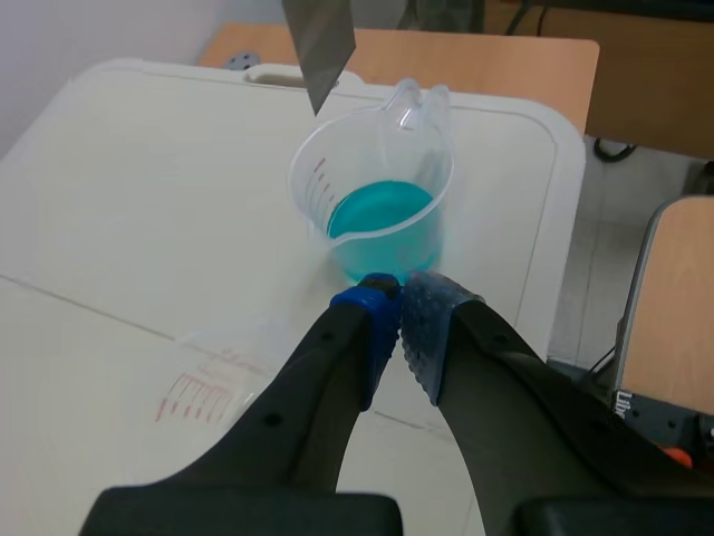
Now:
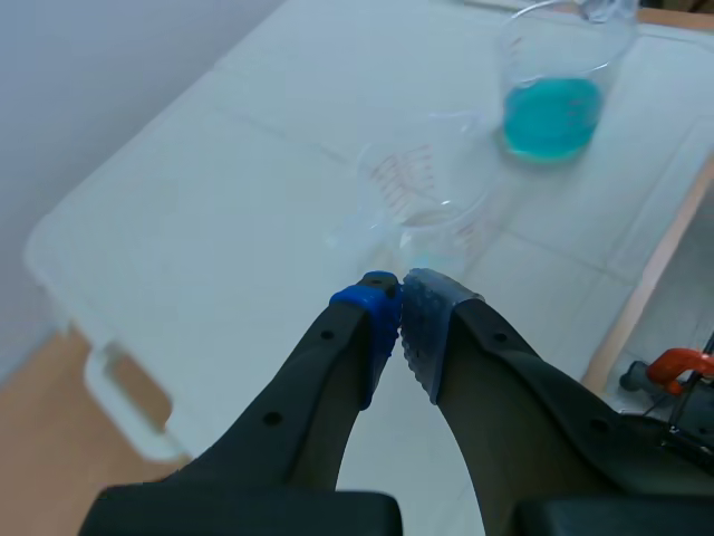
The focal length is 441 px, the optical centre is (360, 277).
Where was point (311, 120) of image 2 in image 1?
[109, 263]
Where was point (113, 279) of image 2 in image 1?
out of view
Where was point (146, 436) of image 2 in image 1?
out of view
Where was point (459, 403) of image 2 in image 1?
on the gripper
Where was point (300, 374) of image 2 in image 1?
on the gripper
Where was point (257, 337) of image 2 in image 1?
out of view
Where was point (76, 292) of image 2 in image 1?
out of view
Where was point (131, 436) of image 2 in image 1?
out of view
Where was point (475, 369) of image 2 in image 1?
on the gripper
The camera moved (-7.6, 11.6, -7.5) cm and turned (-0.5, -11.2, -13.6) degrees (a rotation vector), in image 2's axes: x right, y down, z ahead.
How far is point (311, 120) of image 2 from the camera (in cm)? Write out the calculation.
In image 1: (109, 263)
Lens distortion: small
With the camera's turn undone = (109, 263) rotated by (0.5, 11.2, 13.6) degrees = (222, 216)
Parallax in y = 216 - 120 = 96 px
Pixels from centre = 216 - 277 = -61 px
Depth = (focal length * move down - pixels from centre * move ahead) / parallax = (441 * 11.6 - (-61) * (-7.5)) / 96 = (5115.6 - 457.5) / 96 = 4658.1 / 96 = 48.5 cm
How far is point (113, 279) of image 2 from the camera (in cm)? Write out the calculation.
In image 1: out of view, so can't triangulate
Depth: about 42.9 cm
